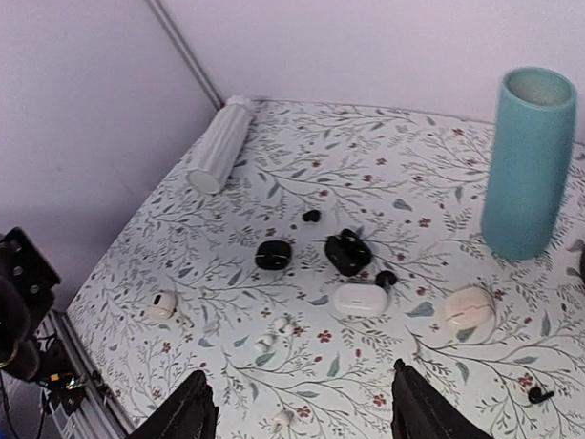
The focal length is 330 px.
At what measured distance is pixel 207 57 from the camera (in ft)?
2.503

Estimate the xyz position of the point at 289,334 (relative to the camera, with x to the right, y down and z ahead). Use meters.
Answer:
(-0.004, 0.146, 0.396)

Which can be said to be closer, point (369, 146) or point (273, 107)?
point (369, 146)

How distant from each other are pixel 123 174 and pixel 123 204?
79 mm

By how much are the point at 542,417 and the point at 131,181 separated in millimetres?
910

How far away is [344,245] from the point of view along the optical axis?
1.394 feet

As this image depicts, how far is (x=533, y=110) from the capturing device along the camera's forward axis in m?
0.193

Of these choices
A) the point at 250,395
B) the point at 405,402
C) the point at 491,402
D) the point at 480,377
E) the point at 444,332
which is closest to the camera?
the point at 405,402

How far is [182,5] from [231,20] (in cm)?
15.4

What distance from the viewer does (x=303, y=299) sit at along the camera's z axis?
16.64 inches

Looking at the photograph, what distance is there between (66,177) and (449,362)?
0.802m

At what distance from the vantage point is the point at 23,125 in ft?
1.674

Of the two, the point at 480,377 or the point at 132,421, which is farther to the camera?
the point at 132,421

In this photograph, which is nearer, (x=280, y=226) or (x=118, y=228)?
(x=280, y=226)

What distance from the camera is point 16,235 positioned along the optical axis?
201mm

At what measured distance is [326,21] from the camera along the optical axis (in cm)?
50.1

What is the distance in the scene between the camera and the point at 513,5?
294 mm

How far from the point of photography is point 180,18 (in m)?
0.677

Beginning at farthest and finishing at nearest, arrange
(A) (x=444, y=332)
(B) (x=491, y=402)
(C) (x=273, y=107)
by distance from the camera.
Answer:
(C) (x=273, y=107), (A) (x=444, y=332), (B) (x=491, y=402)

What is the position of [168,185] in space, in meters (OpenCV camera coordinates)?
(-0.293, -0.080, 0.728)

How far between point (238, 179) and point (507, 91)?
0.508 metres

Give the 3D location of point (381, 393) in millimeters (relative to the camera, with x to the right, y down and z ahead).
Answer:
(96, 191, 313)

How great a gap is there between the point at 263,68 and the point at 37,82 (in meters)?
0.520
